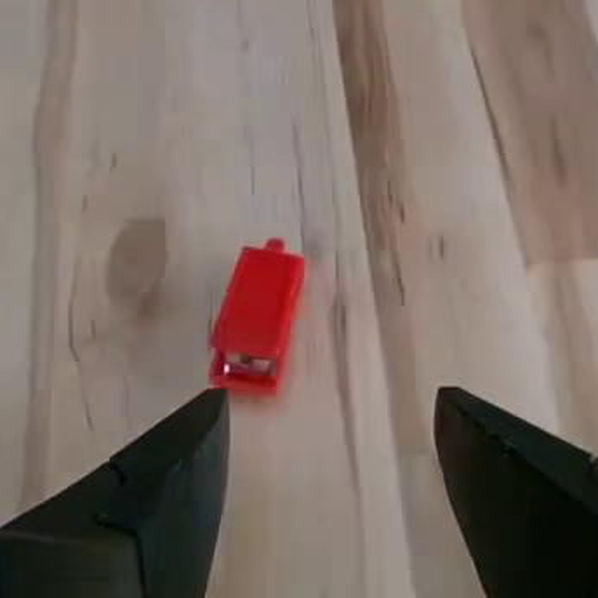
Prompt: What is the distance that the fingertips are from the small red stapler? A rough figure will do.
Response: The gap is 3 cm.

